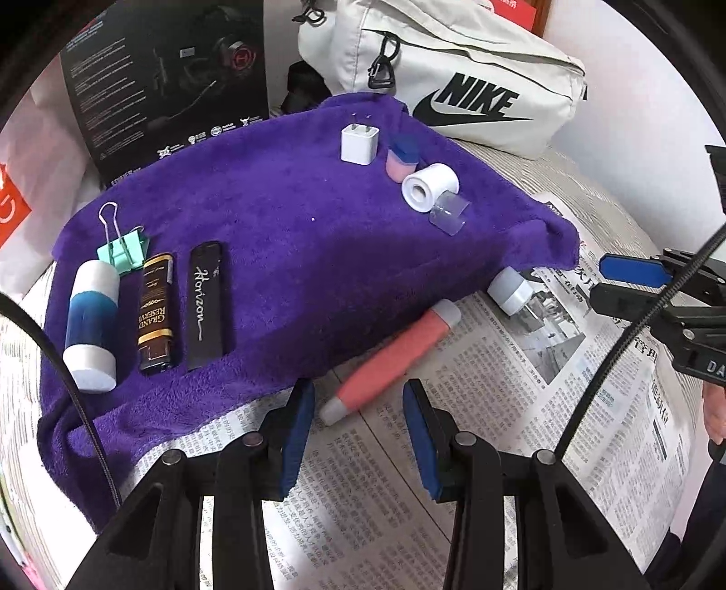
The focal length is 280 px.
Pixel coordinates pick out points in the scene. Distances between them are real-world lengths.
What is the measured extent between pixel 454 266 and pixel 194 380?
4.65 inches

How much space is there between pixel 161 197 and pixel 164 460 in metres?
0.212

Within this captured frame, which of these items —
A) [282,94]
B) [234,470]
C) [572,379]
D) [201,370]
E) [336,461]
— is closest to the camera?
[234,470]

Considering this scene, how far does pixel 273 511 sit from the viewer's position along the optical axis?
96 millimetres

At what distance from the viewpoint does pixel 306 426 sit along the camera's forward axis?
10.2 centimetres

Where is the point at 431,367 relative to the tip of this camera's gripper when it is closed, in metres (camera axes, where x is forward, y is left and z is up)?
(0.004, -0.037, 0.009)

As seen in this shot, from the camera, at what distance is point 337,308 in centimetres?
10.6

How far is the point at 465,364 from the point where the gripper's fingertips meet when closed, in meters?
0.057

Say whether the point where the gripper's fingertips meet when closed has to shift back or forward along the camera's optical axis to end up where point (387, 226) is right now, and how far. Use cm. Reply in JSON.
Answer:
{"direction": "forward", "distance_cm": 4.4}

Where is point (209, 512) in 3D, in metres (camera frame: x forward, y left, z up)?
(0.092, 0.069, -0.092)

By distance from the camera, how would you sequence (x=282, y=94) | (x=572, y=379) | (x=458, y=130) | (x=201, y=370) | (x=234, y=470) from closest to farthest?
(x=234, y=470)
(x=201, y=370)
(x=572, y=379)
(x=458, y=130)
(x=282, y=94)

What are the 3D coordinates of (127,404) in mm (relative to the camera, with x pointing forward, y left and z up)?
(78, 92, -35)

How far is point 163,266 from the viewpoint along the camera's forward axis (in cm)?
13.8

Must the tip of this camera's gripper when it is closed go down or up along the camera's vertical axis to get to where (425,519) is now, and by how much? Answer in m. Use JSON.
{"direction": "down", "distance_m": 0.056}

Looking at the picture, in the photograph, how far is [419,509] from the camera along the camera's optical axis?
100 millimetres

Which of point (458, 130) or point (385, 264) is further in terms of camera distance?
point (458, 130)

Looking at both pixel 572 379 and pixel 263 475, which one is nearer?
pixel 263 475

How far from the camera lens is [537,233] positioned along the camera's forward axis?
5.61 inches

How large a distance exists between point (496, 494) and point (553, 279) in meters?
0.178

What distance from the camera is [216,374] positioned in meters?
0.090

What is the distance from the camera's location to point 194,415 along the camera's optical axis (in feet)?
0.319

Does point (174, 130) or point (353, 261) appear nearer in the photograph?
point (353, 261)

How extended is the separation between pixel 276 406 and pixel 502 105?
345 mm

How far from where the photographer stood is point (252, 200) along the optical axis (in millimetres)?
181

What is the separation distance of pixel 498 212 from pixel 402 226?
2.96 inches

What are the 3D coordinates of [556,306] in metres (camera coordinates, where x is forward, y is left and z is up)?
(0.160, -0.139, 0.007)

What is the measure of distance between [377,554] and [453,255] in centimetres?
14.1
